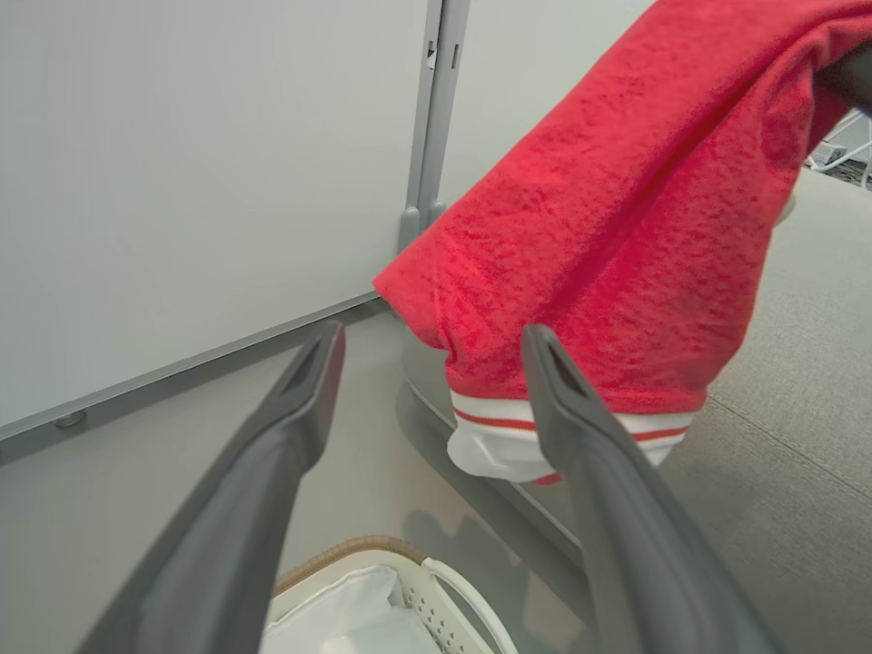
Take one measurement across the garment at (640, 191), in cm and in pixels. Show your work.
Actual span ≈ 9.9 cm
Opposite edges: (556, 106), (753, 305)
Span in the image = sqrt((753 - 556)^2 + (305 - 106)^2) = 280 px
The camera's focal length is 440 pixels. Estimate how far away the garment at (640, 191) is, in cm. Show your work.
Depth = focal length * actual span / span in the image = 440 * 9.9 / 280 = 15.6 cm
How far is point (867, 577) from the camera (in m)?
0.284
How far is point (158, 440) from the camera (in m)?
0.607
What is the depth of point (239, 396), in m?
0.688
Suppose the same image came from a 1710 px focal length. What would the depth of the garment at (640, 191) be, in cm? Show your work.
Depth = focal length * actual span / span in the image = 1710 * 9.9 / 280 = 60.5 cm
